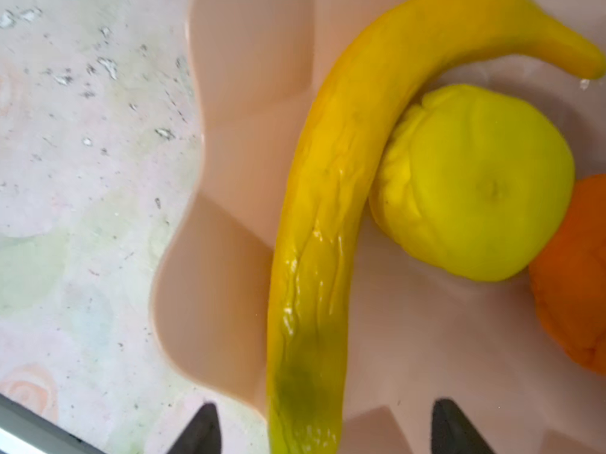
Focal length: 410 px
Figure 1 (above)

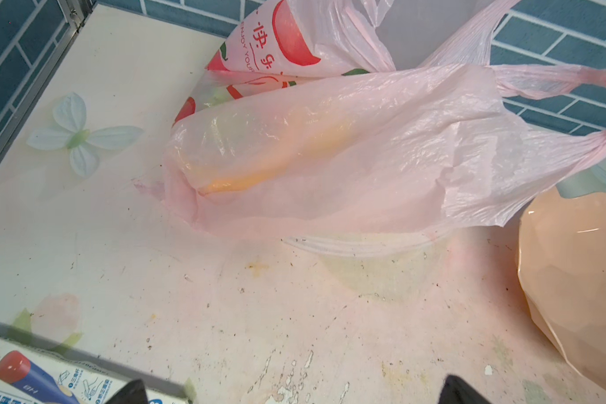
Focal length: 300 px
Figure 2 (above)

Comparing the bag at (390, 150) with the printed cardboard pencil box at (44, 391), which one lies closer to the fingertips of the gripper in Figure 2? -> bag
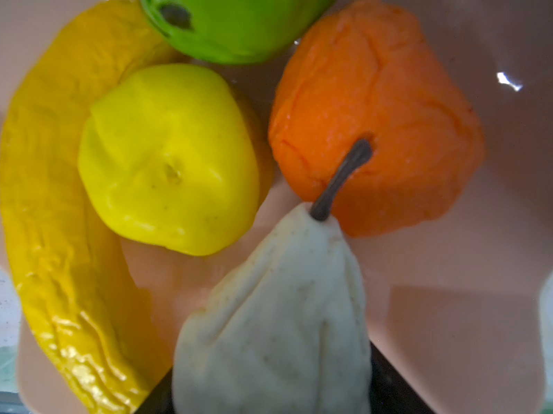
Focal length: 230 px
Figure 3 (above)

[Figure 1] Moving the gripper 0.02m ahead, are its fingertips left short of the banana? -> yep
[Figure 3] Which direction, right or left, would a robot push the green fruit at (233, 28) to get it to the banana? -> left
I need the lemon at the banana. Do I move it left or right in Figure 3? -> left
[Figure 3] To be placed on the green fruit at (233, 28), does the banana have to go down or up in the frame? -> up
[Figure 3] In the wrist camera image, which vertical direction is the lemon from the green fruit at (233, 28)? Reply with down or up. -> down
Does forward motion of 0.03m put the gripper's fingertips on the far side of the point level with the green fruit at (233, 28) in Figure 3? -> yep
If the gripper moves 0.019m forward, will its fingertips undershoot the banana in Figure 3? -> nope
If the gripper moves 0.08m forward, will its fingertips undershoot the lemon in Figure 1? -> nope
